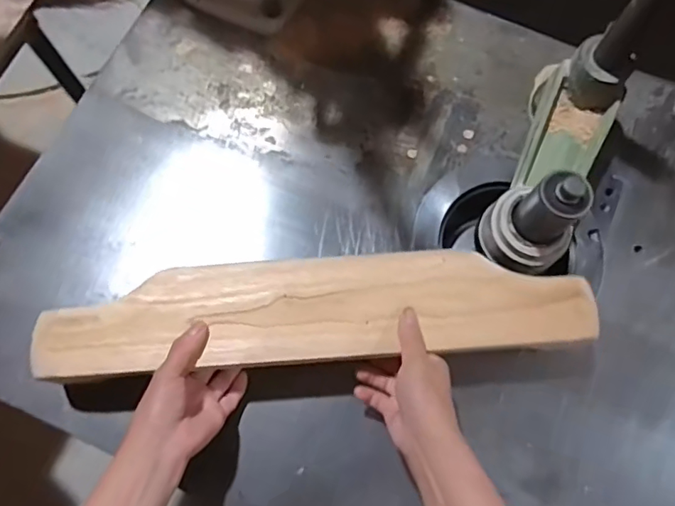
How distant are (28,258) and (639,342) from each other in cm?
65.9

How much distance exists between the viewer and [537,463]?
1.758ft

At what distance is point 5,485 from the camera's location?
123.2 cm

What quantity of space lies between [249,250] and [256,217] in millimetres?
39

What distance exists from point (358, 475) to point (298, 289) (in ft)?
0.640

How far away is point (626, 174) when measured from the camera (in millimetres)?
640

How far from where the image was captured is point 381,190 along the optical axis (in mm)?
624

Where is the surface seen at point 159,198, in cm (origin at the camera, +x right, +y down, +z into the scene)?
(-19.9, -6.1, 60.0)

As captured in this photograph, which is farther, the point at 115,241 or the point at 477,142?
the point at 477,142

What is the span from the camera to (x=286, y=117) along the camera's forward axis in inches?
25.44

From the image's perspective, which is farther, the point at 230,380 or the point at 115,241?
the point at 115,241

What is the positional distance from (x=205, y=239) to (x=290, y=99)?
203mm

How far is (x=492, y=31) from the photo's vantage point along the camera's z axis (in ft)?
2.285

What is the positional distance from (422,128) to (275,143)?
0.584 feet

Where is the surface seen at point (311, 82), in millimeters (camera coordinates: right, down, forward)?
(-32, -211, 662)

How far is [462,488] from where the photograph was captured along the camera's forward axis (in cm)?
39.5

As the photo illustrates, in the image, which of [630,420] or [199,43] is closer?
[630,420]

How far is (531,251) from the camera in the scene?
523 millimetres

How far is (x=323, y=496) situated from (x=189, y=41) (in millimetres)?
551

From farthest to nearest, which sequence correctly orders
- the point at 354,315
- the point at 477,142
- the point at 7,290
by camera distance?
the point at 477,142 → the point at 7,290 → the point at 354,315

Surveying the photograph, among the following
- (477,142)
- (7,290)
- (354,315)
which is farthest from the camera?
(477,142)

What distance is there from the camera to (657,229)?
0.617 m

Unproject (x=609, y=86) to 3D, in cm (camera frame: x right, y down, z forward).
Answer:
(29.3, -17.9, 57.7)
